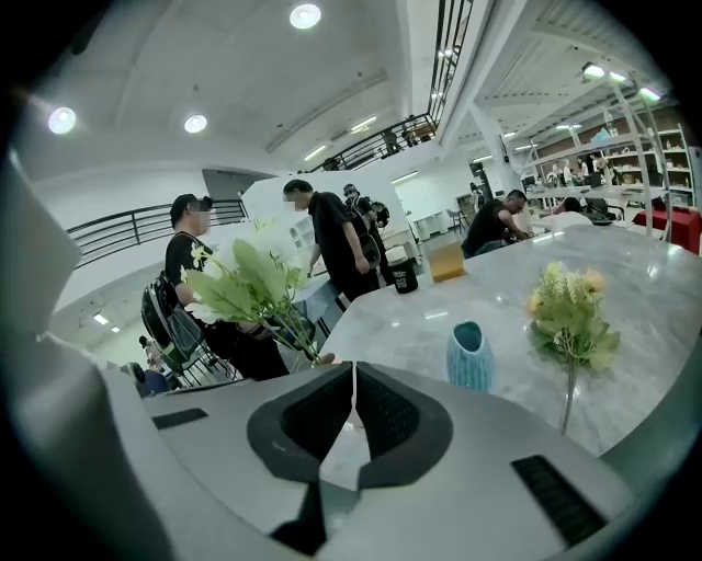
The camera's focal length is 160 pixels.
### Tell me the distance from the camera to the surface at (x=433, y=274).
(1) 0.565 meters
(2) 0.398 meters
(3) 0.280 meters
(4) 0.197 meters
1

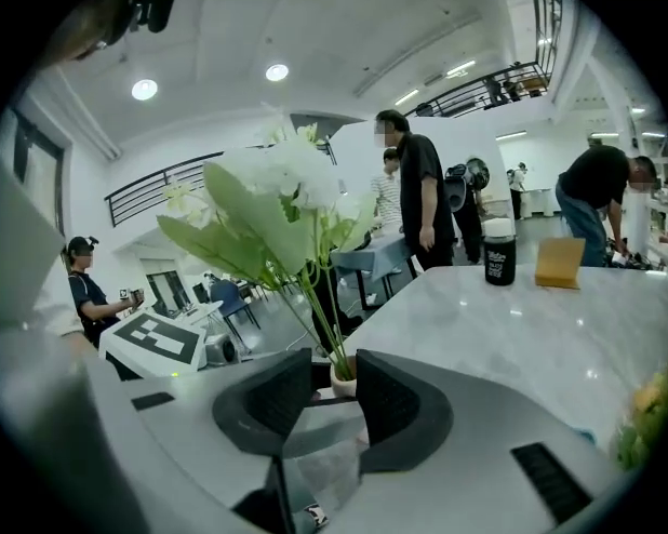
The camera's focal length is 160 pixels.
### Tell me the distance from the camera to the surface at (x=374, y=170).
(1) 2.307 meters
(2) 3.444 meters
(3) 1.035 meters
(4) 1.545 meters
2

